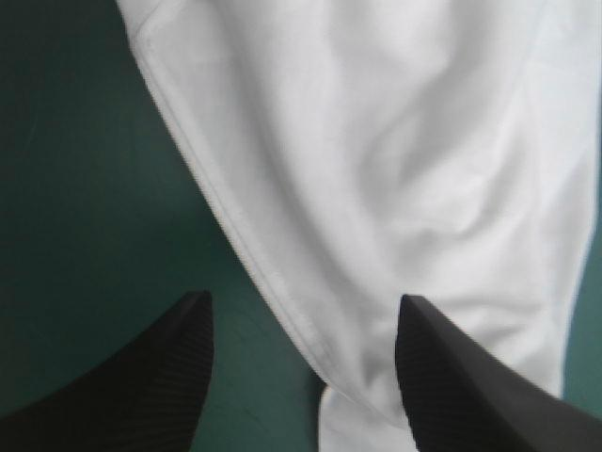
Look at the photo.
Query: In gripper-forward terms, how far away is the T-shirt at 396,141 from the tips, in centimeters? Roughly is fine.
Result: 8 cm
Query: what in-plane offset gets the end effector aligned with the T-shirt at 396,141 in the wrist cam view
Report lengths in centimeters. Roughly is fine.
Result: 4 cm right and 3 cm up
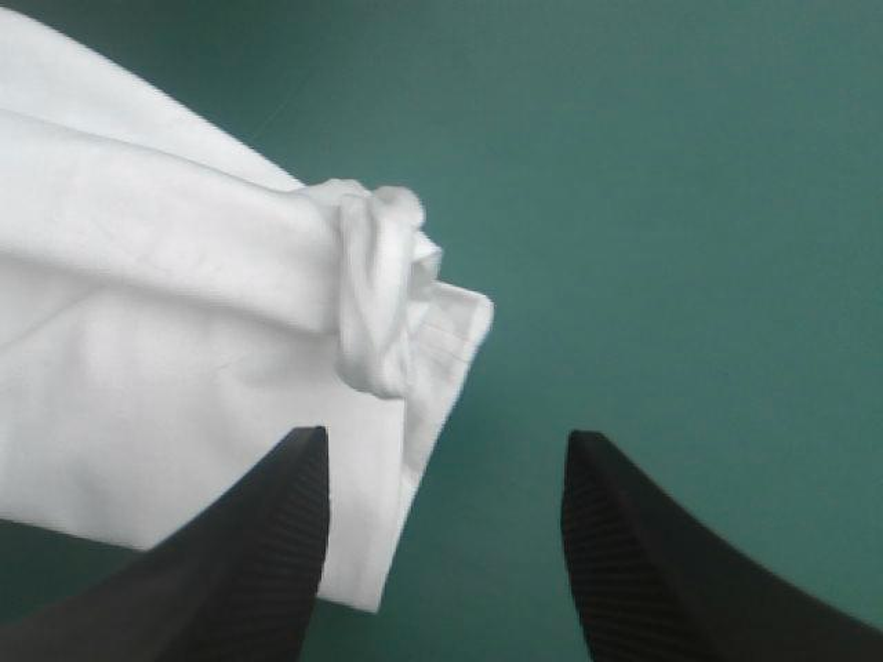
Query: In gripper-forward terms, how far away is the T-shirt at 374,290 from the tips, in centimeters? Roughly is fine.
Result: 5 cm
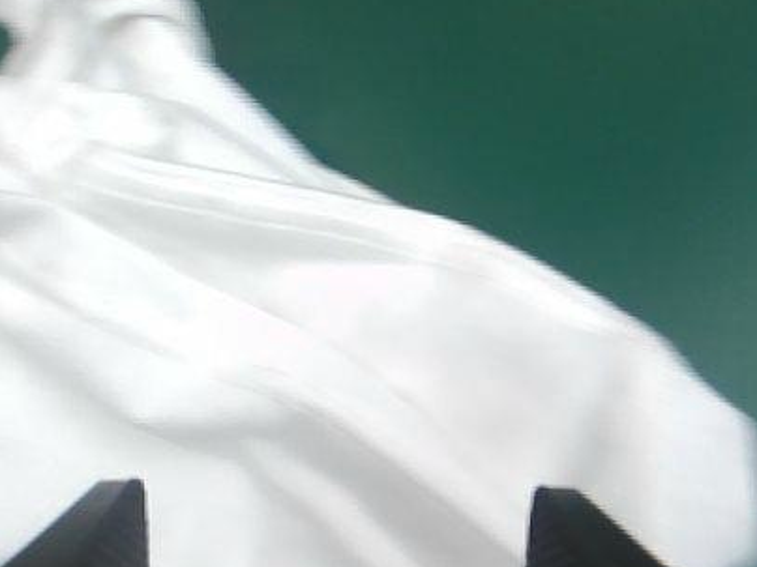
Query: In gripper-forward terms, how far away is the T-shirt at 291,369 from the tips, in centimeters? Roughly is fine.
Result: 14 cm
